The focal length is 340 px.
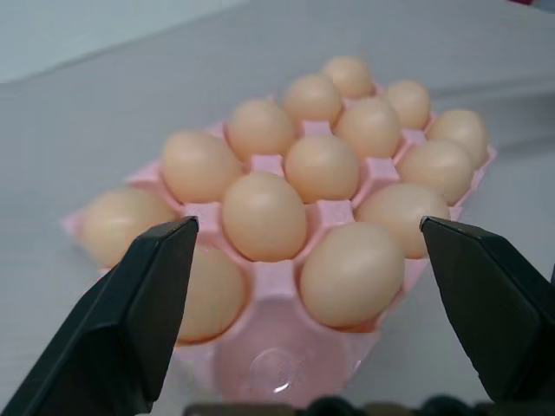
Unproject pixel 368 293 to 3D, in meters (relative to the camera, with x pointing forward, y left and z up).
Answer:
(0.131, -0.035, -0.032)

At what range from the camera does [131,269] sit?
0.225ft

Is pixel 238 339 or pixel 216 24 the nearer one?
pixel 238 339

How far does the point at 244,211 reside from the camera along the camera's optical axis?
14.5cm

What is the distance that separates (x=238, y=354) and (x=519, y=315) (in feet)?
0.340

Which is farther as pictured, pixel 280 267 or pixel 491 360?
pixel 280 267

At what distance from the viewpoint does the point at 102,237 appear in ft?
0.450

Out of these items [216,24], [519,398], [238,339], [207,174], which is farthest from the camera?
[216,24]

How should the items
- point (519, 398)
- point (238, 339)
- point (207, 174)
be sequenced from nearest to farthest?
point (519, 398) → point (238, 339) → point (207, 174)

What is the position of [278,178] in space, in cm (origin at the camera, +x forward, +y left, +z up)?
(15.8, 0.0, 1.4)

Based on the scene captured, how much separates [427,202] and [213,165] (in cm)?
10.1

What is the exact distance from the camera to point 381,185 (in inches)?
7.24

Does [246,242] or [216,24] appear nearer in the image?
[246,242]

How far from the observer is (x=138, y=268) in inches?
2.71

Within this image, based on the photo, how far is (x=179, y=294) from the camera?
0.085 m

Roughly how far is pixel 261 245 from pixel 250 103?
0.282ft

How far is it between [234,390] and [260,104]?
140 millimetres

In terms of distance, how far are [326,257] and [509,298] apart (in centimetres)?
7.6

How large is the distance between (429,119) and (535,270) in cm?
18.7

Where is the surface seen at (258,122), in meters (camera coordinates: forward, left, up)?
(0.183, 0.010, 0.047)

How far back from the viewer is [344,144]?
0.594ft

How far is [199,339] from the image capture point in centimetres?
12.6

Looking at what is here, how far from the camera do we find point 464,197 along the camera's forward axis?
19.0 cm
